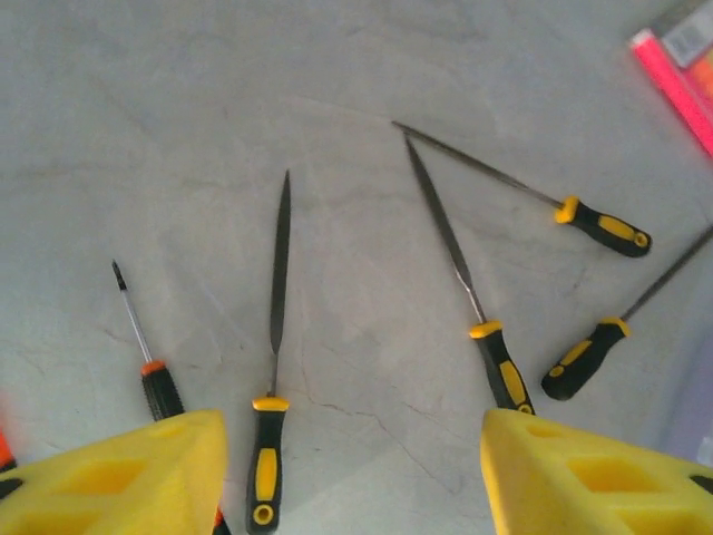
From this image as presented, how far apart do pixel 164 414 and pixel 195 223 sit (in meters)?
0.09

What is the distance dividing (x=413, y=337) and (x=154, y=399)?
0.13 m

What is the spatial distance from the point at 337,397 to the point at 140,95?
0.595 feet

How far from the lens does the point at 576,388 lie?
0.23 m

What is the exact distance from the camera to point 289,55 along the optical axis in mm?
238

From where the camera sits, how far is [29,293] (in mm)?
197

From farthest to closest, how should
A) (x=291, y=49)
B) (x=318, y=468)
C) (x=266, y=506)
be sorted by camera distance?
(x=291, y=49), (x=318, y=468), (x=266, y=506)

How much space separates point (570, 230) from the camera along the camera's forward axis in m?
0.26

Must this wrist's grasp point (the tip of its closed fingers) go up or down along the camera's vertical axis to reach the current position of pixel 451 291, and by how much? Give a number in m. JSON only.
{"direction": "up", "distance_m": 0.023}

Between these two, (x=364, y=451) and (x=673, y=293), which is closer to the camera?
(x=364, y=451)

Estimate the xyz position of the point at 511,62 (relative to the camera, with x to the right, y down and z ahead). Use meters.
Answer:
(0.100, -0.127, 0.268)

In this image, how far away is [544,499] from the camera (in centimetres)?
6.6

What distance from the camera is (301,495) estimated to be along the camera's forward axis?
0.695 ft

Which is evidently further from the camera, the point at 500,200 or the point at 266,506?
the point at 500,200

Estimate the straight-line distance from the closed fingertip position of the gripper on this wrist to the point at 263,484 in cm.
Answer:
12.5

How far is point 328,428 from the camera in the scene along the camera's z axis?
218 millimetres

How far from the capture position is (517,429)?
7.8 centimetres

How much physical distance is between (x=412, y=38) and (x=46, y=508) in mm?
270

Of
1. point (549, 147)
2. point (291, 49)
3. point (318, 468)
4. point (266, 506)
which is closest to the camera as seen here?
point (266, 506)

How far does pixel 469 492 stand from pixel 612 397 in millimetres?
104

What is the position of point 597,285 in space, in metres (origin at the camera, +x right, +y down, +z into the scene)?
(0.150, 0.010, 0.263)

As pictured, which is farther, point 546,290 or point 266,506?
point 546,290

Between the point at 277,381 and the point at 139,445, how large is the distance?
0.476 feet

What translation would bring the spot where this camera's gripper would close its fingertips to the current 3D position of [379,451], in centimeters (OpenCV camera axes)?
(1.4, 5.8, 13.0)

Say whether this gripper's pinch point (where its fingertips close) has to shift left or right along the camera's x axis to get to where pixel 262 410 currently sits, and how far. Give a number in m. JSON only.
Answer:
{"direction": "left", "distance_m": 0.042}

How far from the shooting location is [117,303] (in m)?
0.20

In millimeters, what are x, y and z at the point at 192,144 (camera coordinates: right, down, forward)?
(-80, -63, 221)
